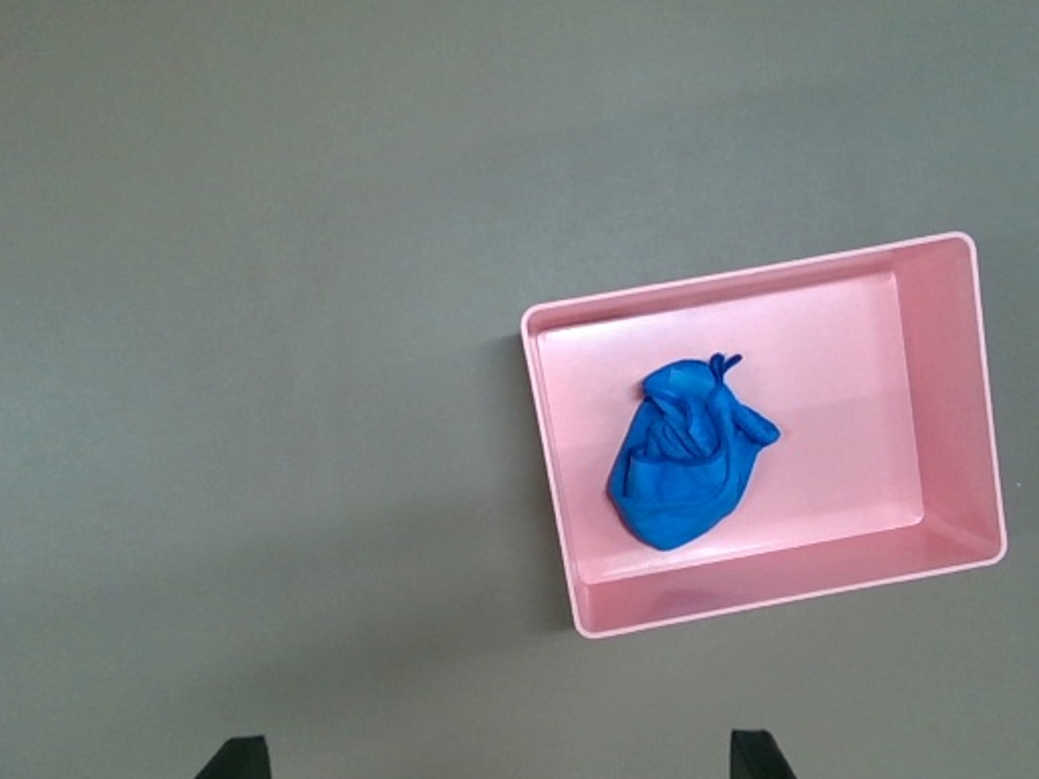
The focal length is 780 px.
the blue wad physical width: 13 centimetres
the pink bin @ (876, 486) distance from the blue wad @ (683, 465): 17 centimetres
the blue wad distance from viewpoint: 61 centimetres
